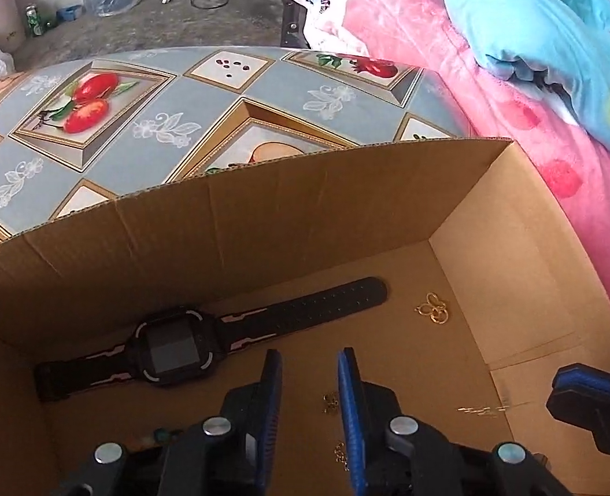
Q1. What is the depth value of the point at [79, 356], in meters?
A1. about 0.177 m

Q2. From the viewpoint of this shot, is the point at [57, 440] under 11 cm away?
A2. no

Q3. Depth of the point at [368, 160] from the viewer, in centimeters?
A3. about 14.4 cm

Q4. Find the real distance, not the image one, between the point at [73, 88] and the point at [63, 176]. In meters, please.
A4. about 0.129 m

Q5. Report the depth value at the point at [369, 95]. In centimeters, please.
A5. about 32.6 cm

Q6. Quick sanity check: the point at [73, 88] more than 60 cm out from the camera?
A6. no

